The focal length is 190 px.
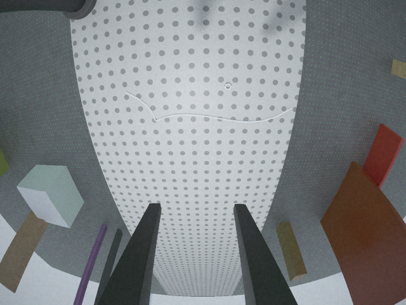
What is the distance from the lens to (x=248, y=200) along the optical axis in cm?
55.6

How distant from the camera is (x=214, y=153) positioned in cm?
46.4

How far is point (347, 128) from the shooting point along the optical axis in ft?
3.862

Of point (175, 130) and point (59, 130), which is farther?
point (59, 130)

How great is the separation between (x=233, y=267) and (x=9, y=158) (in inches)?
100.61

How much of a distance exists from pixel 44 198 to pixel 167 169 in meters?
1.414

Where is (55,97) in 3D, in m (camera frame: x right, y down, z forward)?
(-1.106, -0.407, 1.049)

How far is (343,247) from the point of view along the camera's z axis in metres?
1.306

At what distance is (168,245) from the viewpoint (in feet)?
2.317

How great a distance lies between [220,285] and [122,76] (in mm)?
1296

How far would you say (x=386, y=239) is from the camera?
80.8 centimetres

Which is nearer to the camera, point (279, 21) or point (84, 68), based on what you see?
point (279, 21)

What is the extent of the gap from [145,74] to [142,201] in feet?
1.255

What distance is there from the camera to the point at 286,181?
1460 mm

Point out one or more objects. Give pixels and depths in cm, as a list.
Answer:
- nut (229, 87): 37.1 cm

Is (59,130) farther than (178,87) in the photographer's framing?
Yes

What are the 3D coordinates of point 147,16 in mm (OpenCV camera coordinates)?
(-111, -271, 291)

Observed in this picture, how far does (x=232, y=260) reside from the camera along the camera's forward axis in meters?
0.789
